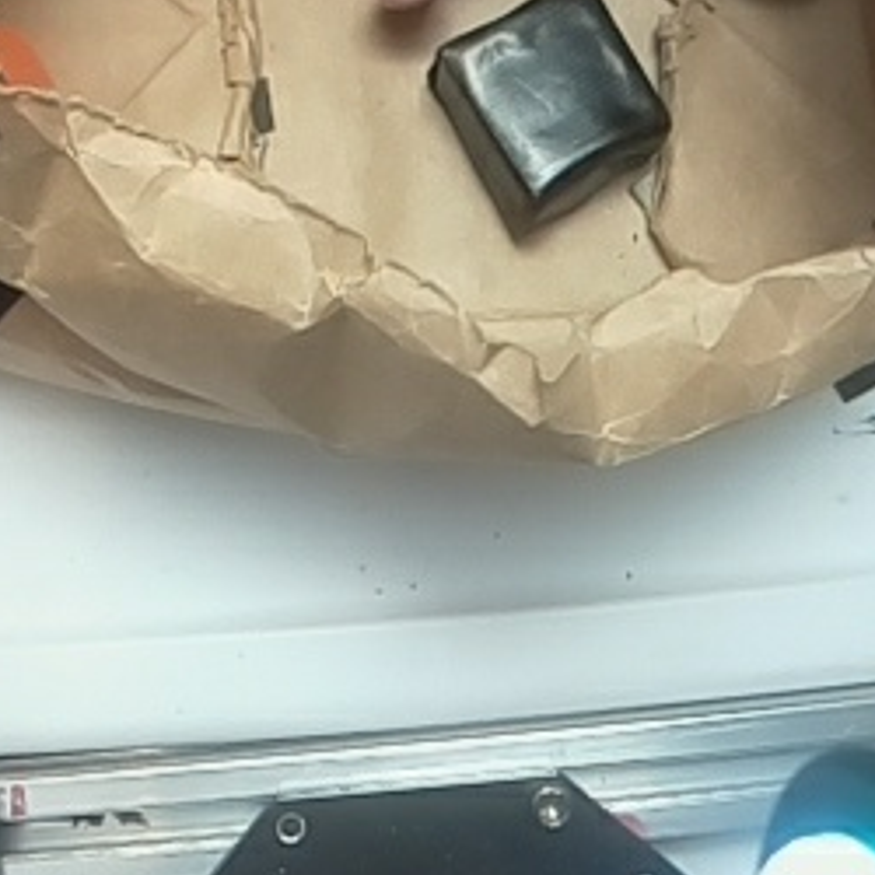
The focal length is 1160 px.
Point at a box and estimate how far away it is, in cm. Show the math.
Pixel: (554, 92)
Endpoints: (501, 19), (598, 189)
Size in the image = √((598 - 501)² + (189 - 19)²) = 196 px
True size ≈ 4.8 cm
Depth = focal length · true size / size in the image = 1160 · 4.8 / 196 = 28.4 cm
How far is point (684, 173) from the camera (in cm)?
29.4
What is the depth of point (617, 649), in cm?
28.6
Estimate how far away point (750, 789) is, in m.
0.284
